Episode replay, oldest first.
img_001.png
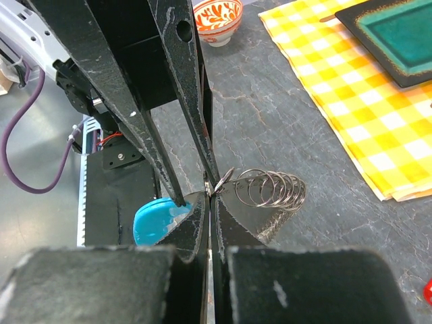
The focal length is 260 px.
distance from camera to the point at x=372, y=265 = 33 millimeters
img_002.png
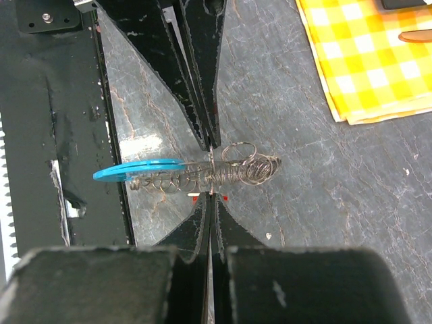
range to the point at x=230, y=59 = 340 millimeters
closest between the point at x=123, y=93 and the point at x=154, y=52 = the point at x=154, y=52
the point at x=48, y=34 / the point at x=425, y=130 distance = 500 millimeters
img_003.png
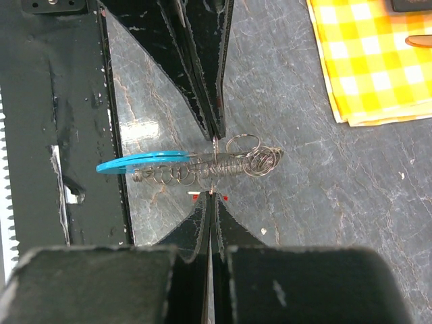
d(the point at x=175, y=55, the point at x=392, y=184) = 349 millimeters
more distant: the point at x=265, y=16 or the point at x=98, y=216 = the point at x=265, y=16
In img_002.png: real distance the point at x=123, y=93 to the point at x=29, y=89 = 107 millimeters
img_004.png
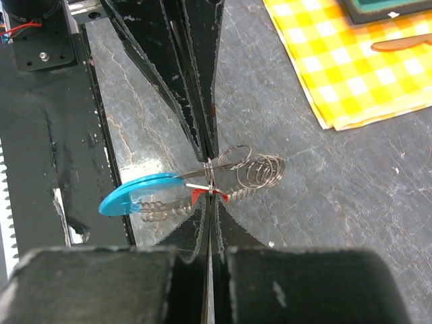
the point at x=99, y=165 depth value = 317 millimeters
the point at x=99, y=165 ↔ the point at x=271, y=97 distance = 240 millimeters
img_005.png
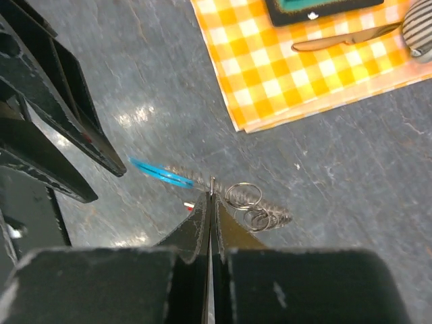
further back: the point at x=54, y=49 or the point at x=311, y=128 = the point at x=311, y=128
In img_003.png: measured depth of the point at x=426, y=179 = 348 millimeters
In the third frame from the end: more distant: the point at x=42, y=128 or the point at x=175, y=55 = the point at x=42, y=128
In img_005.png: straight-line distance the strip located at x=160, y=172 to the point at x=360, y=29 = 410 millimeters
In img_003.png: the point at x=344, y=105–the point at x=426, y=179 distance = 152 millimeters
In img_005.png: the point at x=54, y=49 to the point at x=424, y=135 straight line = 559 millimeters
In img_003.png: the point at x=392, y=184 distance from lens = 341 millimeters
